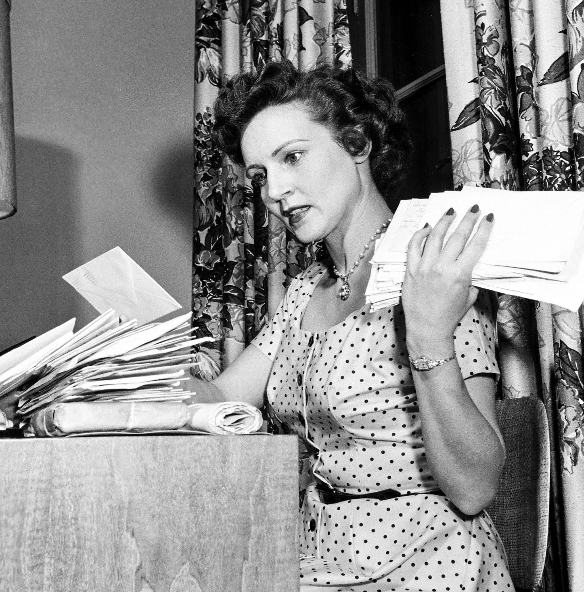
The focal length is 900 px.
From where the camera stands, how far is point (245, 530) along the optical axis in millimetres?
708

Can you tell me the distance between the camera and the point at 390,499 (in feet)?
4.16

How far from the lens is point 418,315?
1.09 meters

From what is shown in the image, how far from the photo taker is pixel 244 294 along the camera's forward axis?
7.95 ft

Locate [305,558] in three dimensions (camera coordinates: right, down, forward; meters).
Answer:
(0.02, 0.37, 1.28)

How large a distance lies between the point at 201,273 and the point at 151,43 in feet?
2.51

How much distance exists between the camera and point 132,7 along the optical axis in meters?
2.71

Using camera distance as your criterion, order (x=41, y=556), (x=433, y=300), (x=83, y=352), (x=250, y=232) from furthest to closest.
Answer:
(x=250, y=232) → (x=433, y=300) → (x=83, y=352) → (x=41, y=556)

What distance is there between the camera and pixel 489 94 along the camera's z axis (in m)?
1.49

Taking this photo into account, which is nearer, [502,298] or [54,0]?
[502,298]

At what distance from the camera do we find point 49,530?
665 mm

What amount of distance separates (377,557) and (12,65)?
185 centimetres

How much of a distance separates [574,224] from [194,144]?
5.69ft

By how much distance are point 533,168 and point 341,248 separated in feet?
1.13

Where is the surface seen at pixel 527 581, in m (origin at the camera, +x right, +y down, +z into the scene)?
(0.32, 0.39, 1.24)

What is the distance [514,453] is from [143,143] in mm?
1747

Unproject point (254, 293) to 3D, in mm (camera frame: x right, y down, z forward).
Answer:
(-101, -7, 2391)

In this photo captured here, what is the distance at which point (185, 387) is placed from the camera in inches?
58.6

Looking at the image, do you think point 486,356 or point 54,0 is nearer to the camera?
point 486,356

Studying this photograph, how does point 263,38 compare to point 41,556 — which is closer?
point 41,556

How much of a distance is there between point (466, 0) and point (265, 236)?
0.91 metres

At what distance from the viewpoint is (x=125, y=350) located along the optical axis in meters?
0.81

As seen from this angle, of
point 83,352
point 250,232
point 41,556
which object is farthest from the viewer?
point 250,232
